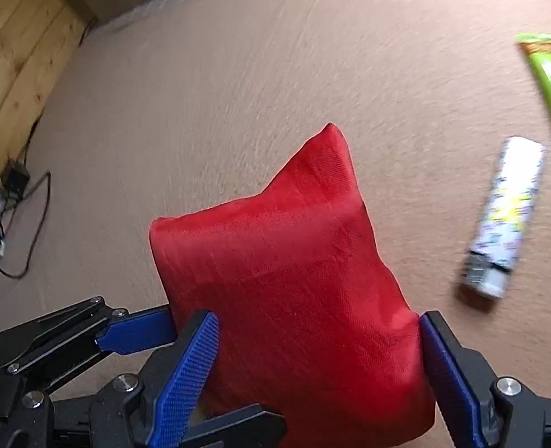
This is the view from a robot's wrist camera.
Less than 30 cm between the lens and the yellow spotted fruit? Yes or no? I don't see any yellow spotted fruit in this image.
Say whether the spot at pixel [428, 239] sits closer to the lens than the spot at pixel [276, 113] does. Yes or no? yes
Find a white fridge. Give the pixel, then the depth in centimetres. I can't tell, because I don't see any white fridge.
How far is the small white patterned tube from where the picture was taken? Depth: 13.4 cm.
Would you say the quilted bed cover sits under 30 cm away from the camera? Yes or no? This photo doesn't show any quilted bed cover.
